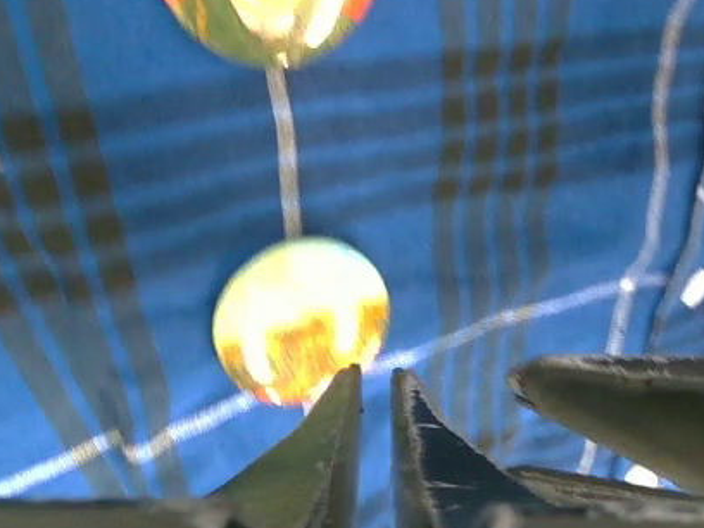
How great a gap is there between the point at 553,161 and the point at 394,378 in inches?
3.11

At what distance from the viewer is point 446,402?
199 millimetres

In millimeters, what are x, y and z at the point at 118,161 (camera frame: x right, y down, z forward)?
(-47, -20, 138)

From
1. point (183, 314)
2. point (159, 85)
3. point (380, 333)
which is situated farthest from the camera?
point (380, 333)

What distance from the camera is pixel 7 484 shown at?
15.3cm

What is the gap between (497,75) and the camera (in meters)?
0.16

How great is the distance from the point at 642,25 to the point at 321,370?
11.9 centimetres

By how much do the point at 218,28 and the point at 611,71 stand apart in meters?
0.10

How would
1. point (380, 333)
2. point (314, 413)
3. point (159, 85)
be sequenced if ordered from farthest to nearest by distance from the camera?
point (380, 333) → point (159, 85) → point (314, 413)

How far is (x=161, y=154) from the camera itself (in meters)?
0.14

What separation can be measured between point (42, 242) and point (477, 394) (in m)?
0.13

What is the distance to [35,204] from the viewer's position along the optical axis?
5.30 inches

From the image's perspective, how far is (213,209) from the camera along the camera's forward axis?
14.9 cm

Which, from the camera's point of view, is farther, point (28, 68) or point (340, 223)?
point (340, 223)

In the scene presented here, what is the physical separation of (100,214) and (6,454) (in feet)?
0.20

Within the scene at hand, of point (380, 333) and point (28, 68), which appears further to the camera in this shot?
point (380, 333)

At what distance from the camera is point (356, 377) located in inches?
5.31

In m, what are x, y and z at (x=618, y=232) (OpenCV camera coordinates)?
(0.078, -0.009, 0.193)

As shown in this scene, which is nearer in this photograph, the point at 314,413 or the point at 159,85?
the point at 314,413

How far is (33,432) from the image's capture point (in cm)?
15.2

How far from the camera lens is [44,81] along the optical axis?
12.7 centimetres

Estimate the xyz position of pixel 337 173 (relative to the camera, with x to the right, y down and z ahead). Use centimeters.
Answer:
(-0.3, -2.0, 15.5)
